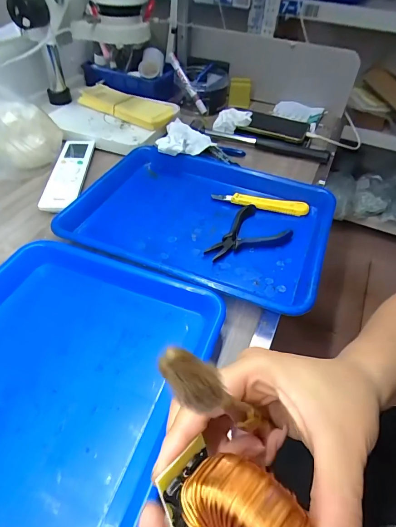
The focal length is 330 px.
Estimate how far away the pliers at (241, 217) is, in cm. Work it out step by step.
Edges: (203, 254), (292, 231)
Real size across the line of sight ~ 12.2 cm
Apparent size = sqrt((292 - 203)**2 + (254 - 231)**2) = 92 px
Depth = focal length * real size / apparent size = 330 * 12.2 / 92 = 43.8 cm
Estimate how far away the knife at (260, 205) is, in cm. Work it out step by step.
Edges: (211, 197), (309, 210)
Real size across the line of sight ~ 14.7 cm
Apparent size = sqrt((309 - 211)**2 + (210 - 197)**2) = 99 px
Depth = focal length * real size / apparent size = 330 * 14.7 / 99 = 49.0 cm
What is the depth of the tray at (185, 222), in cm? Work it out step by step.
Edges: (58, 213), (315, 302)
Real size across the line of sight ~ 37.1 cm
Apparent size = sqrt((315 - 58)**2 + (302 - 213)**2) = 272 px
Depth = focal length * real size / apparent size = 330 * 37.1 / 272 = 45.0 cm
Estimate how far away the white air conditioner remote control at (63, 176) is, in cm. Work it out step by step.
Edges: (84, 140), (52, 212)
Real size across the line of sight ~ 12.5 cm
Apparent size = sqrt((84 - 52)**2 + (212 - 140)**2) = 79 px
Depth = focal length * real size / apparent size = 330 * 12.5 / 79 = 52.2 cm
